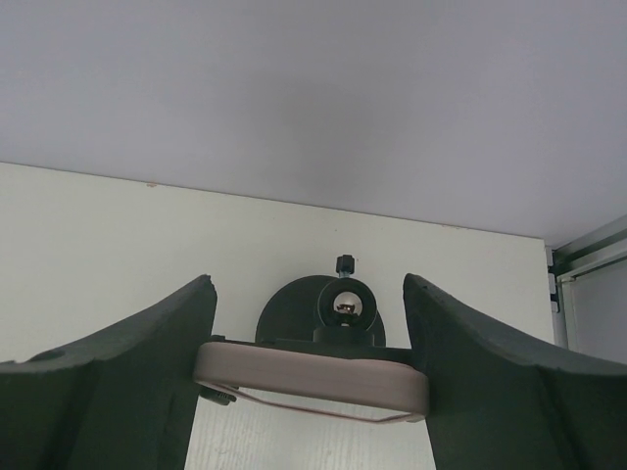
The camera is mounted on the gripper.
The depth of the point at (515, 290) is 368 millimetres.
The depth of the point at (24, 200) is 369 millimetres.
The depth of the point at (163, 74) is 249 millimetres.
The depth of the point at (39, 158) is 370 millimetres.
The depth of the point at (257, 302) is 348 millimetres.
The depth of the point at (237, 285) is 352 millimetres.
